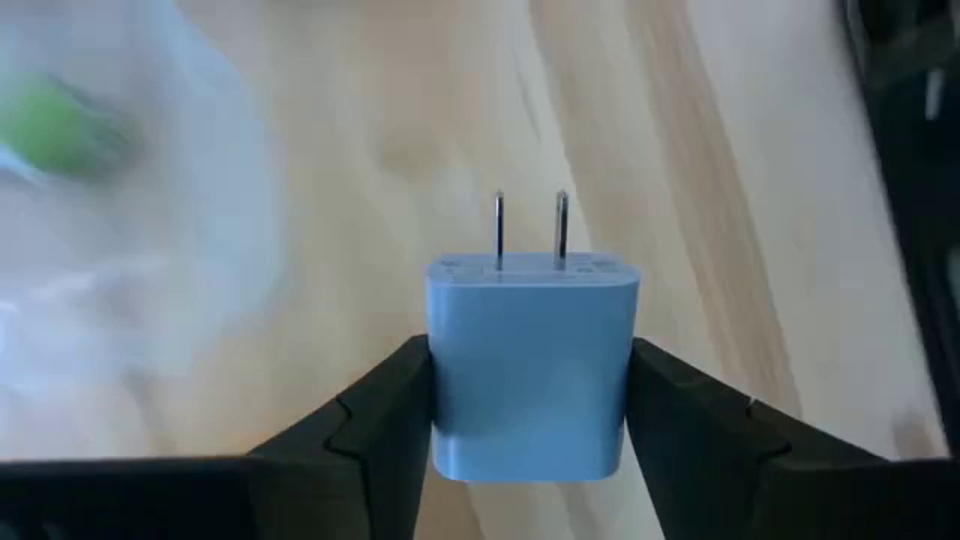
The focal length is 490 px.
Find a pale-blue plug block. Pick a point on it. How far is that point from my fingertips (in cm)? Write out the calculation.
Where the fingertips would meet: pixel (529, 359), depth ≈ 11.0 cm
Pale-blue plug block: pixel (528, 321), depth ≈ 9.2 cm
Ahead = object depth - fingertip depth = 9.2 - 11.0 = -1.8 cm
Right of the fingertips ≈ -0.2 cm
Down from the fingertips ≈ -1.0 cm
Straight-line distance = √(ahead² + right² + down²) = √((-1.8)² + (-0.2)² + (-1.0)²) = 2.1 cm
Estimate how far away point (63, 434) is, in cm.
24.2
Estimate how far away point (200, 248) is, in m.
0.236
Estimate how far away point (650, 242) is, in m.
0.230
